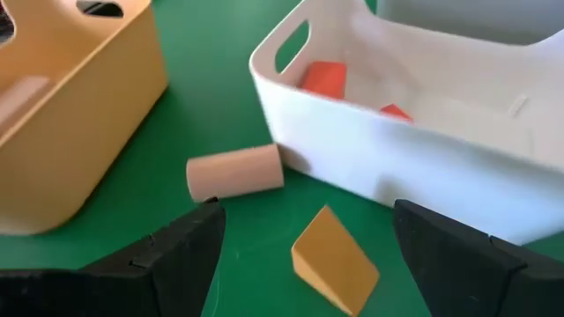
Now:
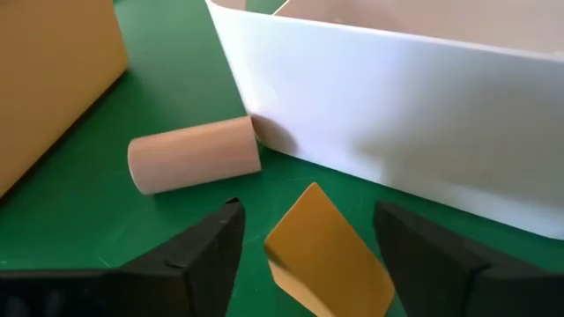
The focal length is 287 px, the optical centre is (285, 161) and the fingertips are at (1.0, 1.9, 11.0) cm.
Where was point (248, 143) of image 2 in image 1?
[275, 168]
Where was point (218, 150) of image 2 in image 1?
[253, 172]
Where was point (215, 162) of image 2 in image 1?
[250, 181]
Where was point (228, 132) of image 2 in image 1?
[262, 158]
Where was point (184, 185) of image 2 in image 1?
[226, 196]
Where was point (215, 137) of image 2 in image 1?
[251, 162]
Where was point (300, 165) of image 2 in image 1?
[313, 183]
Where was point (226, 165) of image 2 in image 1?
[258, 184]
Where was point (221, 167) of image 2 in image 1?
[255, 185]
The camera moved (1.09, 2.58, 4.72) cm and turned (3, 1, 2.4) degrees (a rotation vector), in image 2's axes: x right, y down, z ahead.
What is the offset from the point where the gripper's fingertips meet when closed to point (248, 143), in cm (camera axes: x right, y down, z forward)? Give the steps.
In image 1: (275, 168)
Lens distortion: small
Without the rotation = (275, 168) rotated by (-3, -1, -2.4) degrees = (271, 184)
Shift in y = 184 - 143 = 41 px
Pixels from centre = 184 - 161 = 23 px
Depth = (focal length × move down - pixels from centre × move ahead) / shift = (287 × 2.58 - 23 × 4.72) / 41 = (740.46 - 108.56) / 41 = 631.9 / 41 = 15.4 cm
Right of the camera = (x - centre x) × depth / focal length = (248 - 285) × 15.4 / 287 = -2.0 cm
Down from the camera = (y - centre y) × depth / focal length = (143 - 161) × 15.4 / 287 = -1.0 cm
From the fingertips = (right, down, depth) - fingertips = (-2.0, -1.0, 15.4) - (1.0, 1.9, 11.0) = (-3.0, -2.9, 4.4) cm
Between the fingers? no
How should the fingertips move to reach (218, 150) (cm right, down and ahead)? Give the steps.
In image 1: (253, 172)
Lens distortion: small
Without the rotation = (253, 172) rotated by (-3, -1, -2.4) degrees = (249, 189)
Shift in y = 189 - 150 = 39 px
Pixels from centre = 189 - 161 = 28 px
Depth = (focal length × move down - pixels from centre × move ahead) / shift = (287 × 2.58 - 28 × 4.72) / 39 = (740.46 - 132.16) / 39 = 608.3 / 39 = 15.6 cm
Right of the camera = (x - centre x) × depth / focal length = (218 - 285) × 15.6 / 287 = -3.6 cm
Down from the camera = (y - centre y) × depth / focal length = (150 - 161) × 15.6 / 287 = -0.6 cm
From the fingertips = (right, down, depth) - fingertips = (-3.6, -0.6, 15.6) - (1.0, 1.9, 11.0) = (-4.6, -2.5, 4.6) cm
Between the fingers? no
